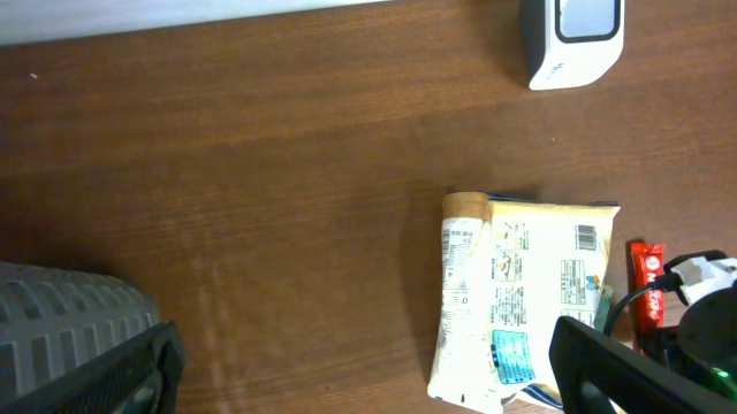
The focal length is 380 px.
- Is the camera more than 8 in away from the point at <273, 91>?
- yep
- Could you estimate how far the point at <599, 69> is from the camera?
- Roughly 17 in.
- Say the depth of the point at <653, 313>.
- It's roughly 15 in from the lens.
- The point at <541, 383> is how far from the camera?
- 15 in or so.
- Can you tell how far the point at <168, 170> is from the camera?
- Depth: 16 in.
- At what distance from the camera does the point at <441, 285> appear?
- Around 15 in.
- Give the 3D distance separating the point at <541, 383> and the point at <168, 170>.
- About 18 in apart.
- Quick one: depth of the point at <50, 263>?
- The depth is 15 in.
